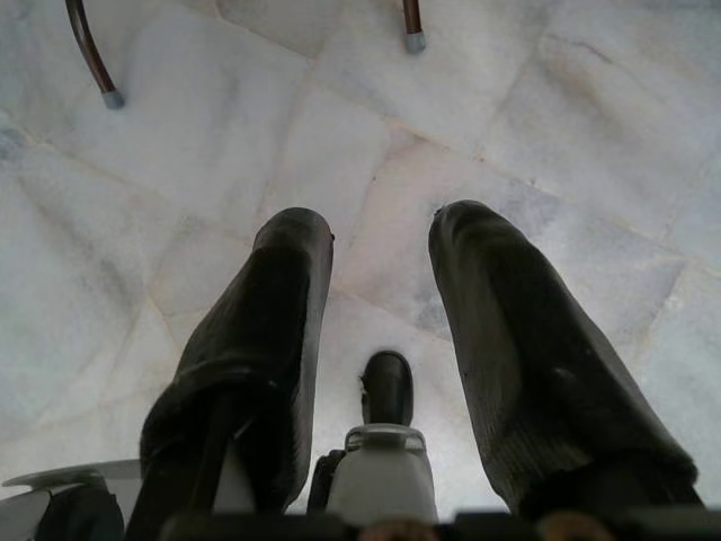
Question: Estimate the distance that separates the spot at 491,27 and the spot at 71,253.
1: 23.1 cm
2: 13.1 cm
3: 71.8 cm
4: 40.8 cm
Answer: 3

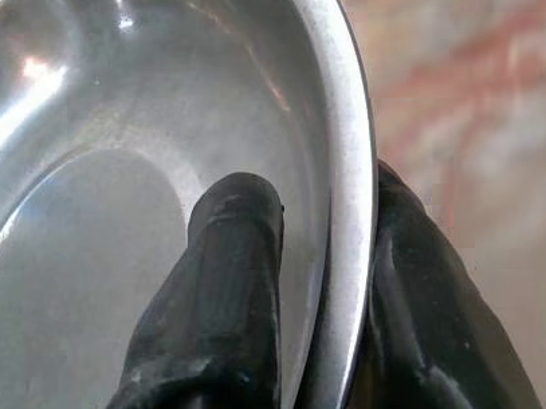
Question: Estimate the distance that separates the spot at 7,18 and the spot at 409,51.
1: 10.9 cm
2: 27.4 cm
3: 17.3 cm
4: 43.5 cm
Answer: 3

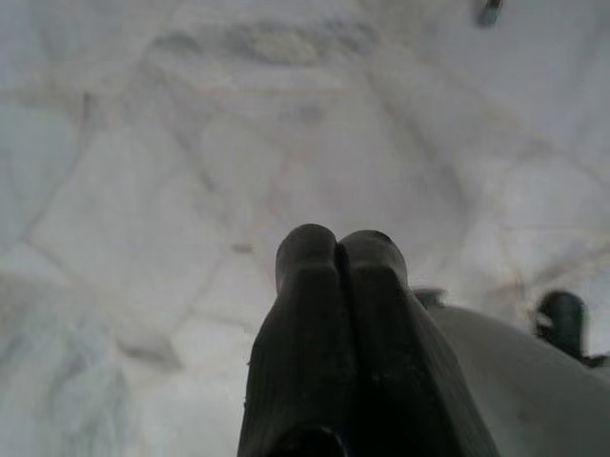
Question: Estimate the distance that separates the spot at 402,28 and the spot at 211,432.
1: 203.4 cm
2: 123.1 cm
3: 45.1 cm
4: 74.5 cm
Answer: 4

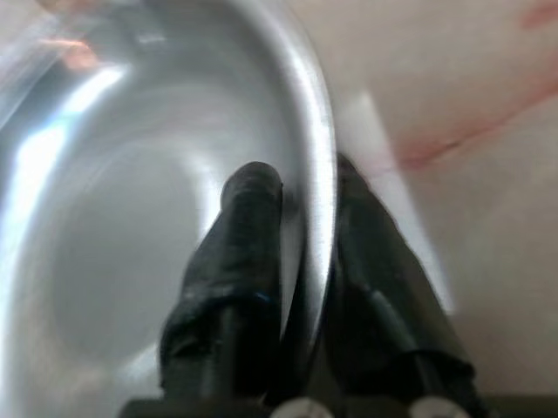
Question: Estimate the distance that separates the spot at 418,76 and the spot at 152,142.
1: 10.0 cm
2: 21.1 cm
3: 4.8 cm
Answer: 1

